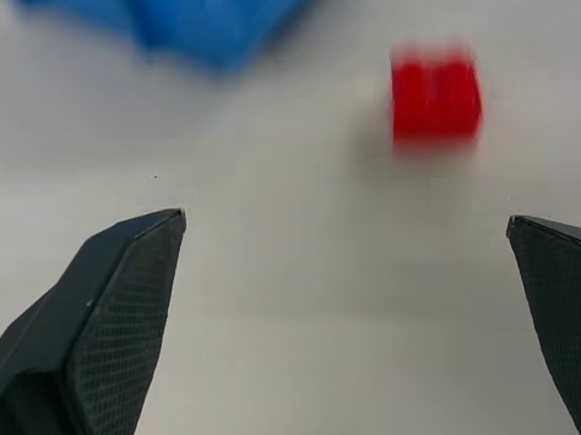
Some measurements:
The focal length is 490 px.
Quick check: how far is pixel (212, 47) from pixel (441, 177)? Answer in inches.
roughly 4.2in
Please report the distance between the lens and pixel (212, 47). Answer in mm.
That's 197mm.
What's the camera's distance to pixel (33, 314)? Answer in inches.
Maybe 2.6in.
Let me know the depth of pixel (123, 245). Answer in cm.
Looks like 7.5cm.
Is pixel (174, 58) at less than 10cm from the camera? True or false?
false
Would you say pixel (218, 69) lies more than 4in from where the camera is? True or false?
true
